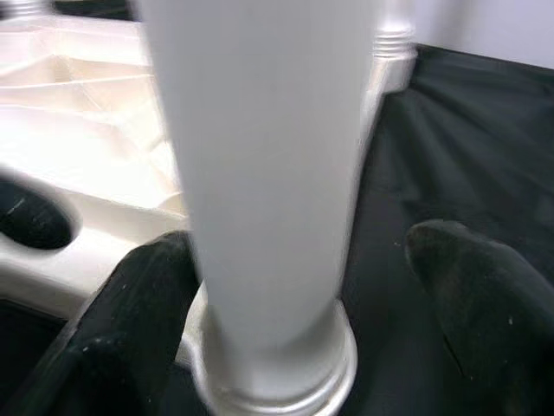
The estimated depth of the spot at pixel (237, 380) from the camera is 8.6 cm.
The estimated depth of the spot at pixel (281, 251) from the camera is 6.8 cm.
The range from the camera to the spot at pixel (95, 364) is 5.5 cm.
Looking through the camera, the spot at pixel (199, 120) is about 5.8 cm away.
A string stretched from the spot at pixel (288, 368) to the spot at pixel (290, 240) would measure 3.4 cm.
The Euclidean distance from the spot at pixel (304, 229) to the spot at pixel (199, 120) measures 2.7 cm.
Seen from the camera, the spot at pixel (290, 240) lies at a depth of 6.7 cm.
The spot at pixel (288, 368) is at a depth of 8.1 cm.
